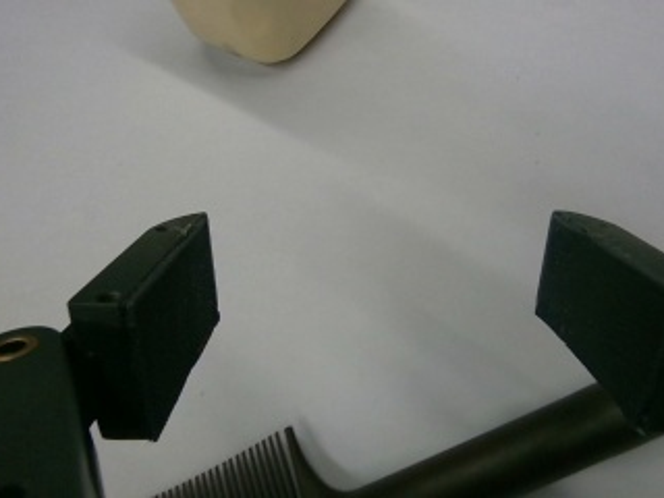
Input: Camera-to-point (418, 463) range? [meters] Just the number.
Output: 0.141
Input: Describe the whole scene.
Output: Two dark gripper fingers reach in from the left and right over a plain pale surface. A dark comb with a handle lies along the bottom, partly out of view. Part of a smooth cream-coloured object shows at the top edge.
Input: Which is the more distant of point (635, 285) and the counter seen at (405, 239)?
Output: counter seen at (405, 239)
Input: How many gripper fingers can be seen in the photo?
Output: Two gripper fingers
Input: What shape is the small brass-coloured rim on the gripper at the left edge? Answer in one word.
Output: Round
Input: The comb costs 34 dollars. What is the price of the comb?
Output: 34 dollars
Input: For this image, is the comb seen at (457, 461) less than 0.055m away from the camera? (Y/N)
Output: N
